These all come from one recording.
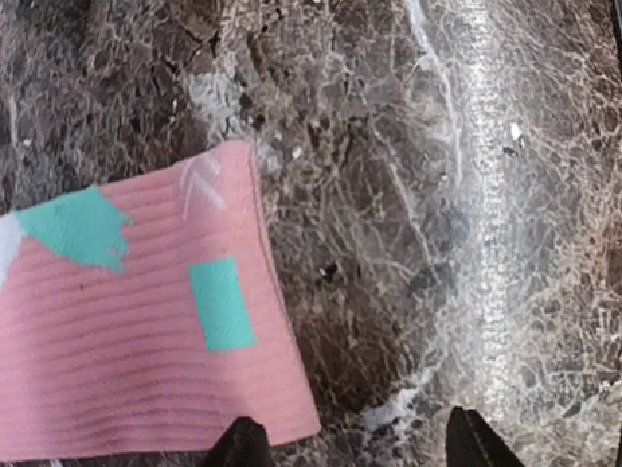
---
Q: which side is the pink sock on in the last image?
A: Left.
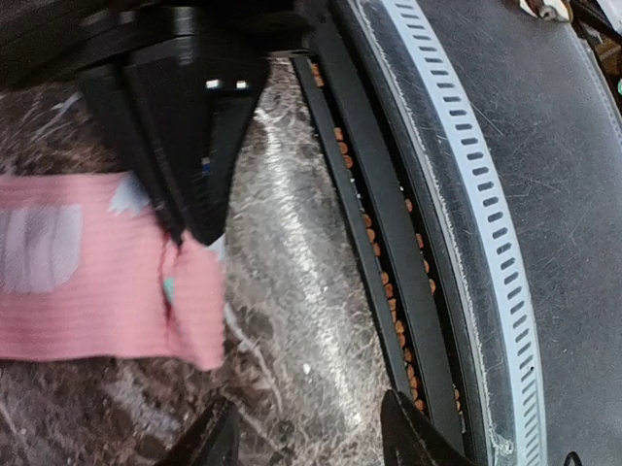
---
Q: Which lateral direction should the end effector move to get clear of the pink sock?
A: Right.
